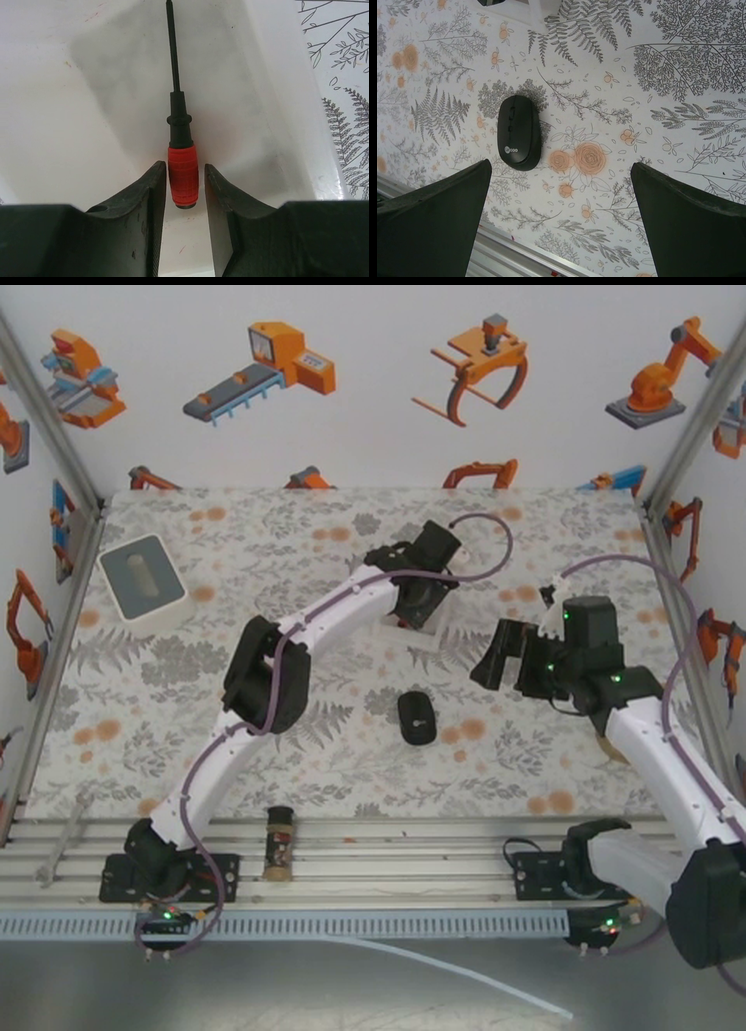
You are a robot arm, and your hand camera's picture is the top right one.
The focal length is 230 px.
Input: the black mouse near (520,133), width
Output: 0.059m
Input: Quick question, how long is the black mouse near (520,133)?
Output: 0.095m
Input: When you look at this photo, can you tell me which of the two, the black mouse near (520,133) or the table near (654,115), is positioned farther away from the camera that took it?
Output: the black mouse
